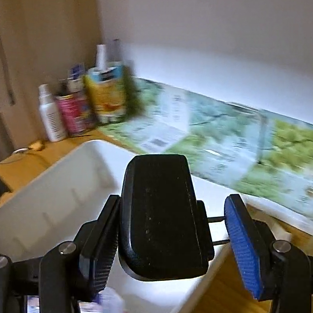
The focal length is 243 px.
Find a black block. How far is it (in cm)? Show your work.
Pixel: (162, 213)
Edges: (118, 217), (208, 217)
Span in pixels = 208 - 118 = 90 px
True span ≈ 3.7 cm
Depth = focal length * true span / span in pixels = 243 * 3.7 / 90 = 10.0 cm
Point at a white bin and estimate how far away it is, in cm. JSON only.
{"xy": [78, 194], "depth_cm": 33.8}
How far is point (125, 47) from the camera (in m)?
0.52
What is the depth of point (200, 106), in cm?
44.7
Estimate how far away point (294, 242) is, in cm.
26.8
